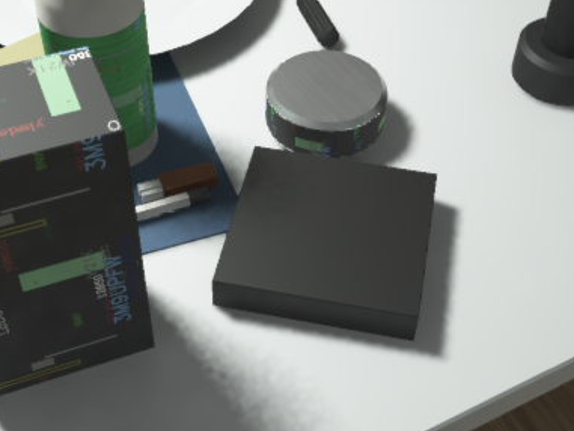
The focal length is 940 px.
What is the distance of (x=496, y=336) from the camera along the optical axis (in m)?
0.560

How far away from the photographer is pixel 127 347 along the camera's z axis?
1.760 ft

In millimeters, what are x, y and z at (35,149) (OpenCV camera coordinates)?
(-110, -29, 409)

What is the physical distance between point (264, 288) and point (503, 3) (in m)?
0.374

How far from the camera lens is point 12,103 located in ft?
1.409

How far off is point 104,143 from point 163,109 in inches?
10.54

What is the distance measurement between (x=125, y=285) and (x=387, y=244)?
0.167m

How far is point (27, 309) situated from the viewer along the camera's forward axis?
47.9 centimetres

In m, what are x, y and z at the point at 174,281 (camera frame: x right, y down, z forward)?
(-0.070, 0.041, 0.581)

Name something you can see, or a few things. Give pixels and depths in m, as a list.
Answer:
- can (326,104): 0.642 m
- box (23,216): 0.432 m
- bottle (97,5): 0.544 m

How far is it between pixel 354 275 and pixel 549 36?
0.253 m

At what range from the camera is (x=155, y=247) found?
0.596 m

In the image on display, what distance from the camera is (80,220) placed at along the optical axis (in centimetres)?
44.9

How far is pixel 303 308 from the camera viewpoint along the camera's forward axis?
0.553 meters

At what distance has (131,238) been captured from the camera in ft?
1.549
